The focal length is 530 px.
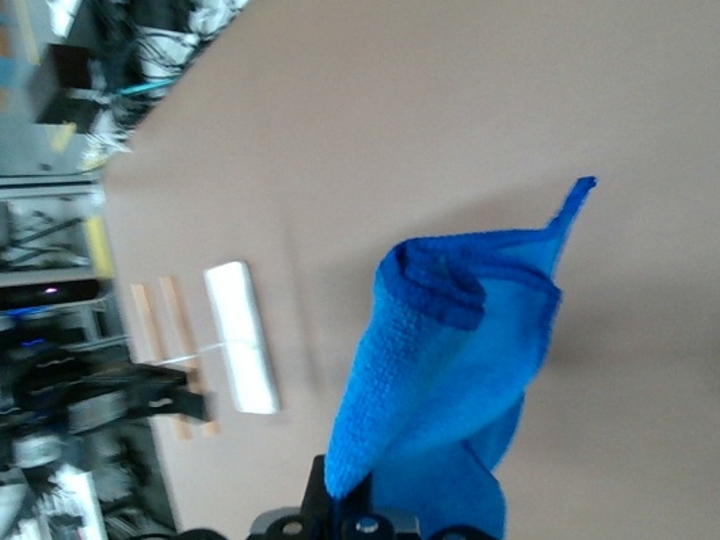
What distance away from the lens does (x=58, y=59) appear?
1.040 m

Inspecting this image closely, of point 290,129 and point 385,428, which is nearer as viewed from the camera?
point 385,428

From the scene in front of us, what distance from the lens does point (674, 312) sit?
374 millimetres

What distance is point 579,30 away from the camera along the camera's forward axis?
1.305 ft

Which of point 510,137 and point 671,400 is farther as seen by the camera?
point 510,137

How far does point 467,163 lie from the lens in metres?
0.492

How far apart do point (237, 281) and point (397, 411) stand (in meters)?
0.732

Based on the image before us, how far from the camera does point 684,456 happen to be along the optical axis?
380 millimetres

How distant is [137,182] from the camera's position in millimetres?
1096

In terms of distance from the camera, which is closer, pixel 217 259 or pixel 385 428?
pixel 385 428

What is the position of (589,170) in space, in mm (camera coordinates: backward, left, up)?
(-407, -179, 78)

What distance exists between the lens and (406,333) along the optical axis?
0.139 m

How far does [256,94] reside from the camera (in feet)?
2.384

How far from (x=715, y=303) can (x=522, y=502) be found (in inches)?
10.46

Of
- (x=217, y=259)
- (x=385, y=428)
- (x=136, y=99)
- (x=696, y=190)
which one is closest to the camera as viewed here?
(x=385, y=428)

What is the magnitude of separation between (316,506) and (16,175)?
1.339 m

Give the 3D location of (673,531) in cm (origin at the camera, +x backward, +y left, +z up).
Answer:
(-39.3, -24.7, -20.6)

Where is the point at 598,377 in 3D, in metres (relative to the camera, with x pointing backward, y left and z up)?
(-0.423, -0.198, -0.089)

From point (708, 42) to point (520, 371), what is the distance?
30.8 cm

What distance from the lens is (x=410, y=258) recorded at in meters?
0.145

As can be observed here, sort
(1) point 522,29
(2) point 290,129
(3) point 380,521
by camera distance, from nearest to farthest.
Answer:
(3) point 380,521
(1) point 522,29
(2) point 290,129

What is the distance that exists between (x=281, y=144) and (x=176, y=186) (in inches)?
13.31

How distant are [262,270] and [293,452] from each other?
28.5 cm
